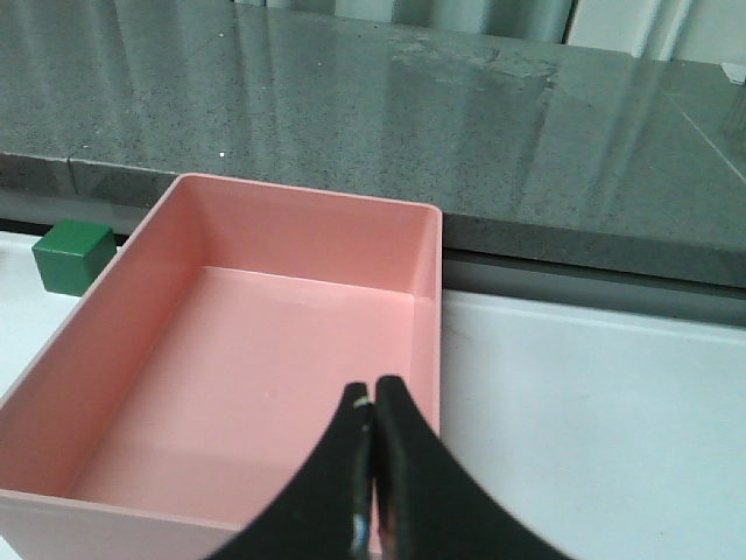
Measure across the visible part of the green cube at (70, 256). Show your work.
Physical size ≈ 7.3 cm
Opposite edges: (43, 284), (101, 225)
Size in pixels = sqrt((101 - 43)^2 + (284 - 225)^2) = 83 px
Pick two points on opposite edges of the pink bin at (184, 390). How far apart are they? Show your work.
Physical size ≈ 24.1 cm
Opposite edges: (29, 366), (438, 366)
Size in pixels = 438 - 29 = 409 px
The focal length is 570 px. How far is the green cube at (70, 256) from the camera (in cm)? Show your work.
Distance from the camera = focal length * physical size / size in pixels = 570 * 7.3 / 83 = 50.1 cm
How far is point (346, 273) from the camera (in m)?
0.560
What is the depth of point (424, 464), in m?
0.081
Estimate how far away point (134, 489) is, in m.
0.379
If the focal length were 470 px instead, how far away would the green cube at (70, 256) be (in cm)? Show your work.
Distance from the camera = focal length * physical size / size in pixels = 470 * 7.3 / 83 = 41.3 cm
